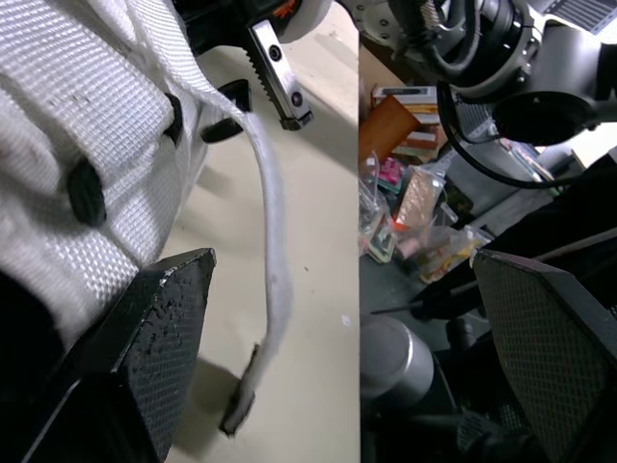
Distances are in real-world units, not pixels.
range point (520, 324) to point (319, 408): 9 centimetres
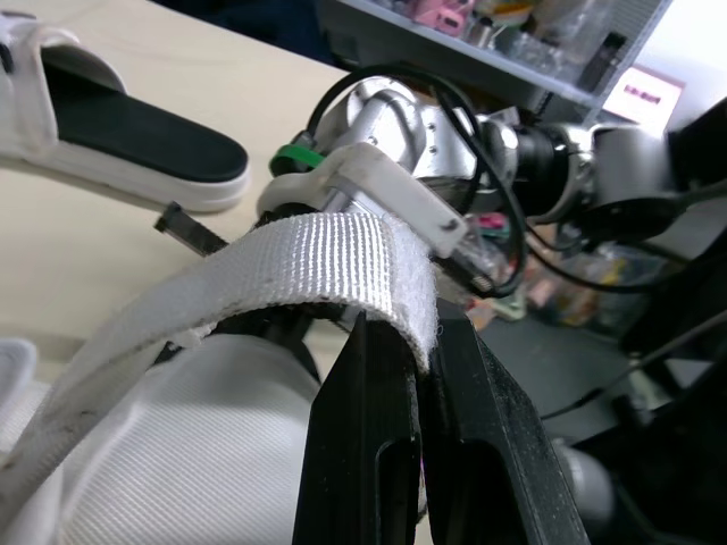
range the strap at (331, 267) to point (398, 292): 1 centimetre
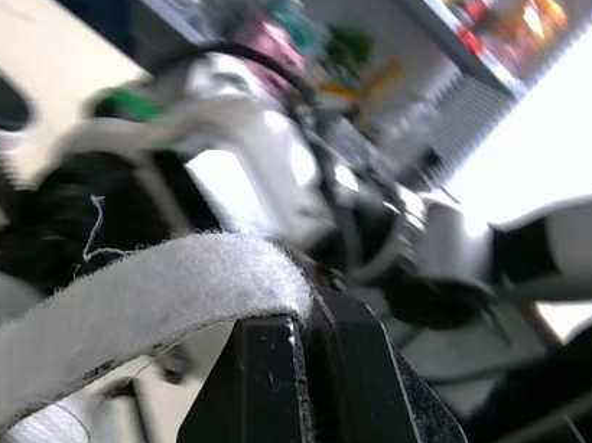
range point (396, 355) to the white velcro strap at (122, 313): 3 centimetres
